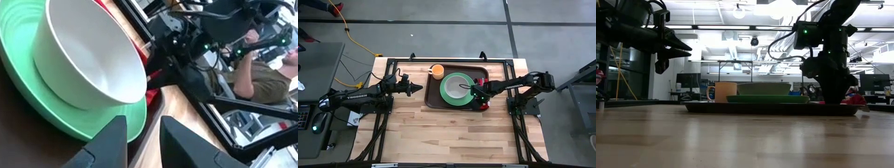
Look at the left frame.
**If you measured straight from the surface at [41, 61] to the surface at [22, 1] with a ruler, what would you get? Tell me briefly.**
approx 104 millimetres

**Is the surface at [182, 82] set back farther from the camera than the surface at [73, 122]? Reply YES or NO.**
YES.

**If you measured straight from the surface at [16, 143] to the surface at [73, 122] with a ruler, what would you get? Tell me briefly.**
I get 83 millimetres.

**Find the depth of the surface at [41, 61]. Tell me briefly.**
Estimated at 299 millimetres.

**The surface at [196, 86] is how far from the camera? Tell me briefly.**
452 millimetres, roughly.

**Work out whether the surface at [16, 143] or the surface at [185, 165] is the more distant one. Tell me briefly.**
The surface at [16, 143] lies farther out.

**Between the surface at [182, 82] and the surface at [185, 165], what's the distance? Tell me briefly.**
roughly 390 millimetres

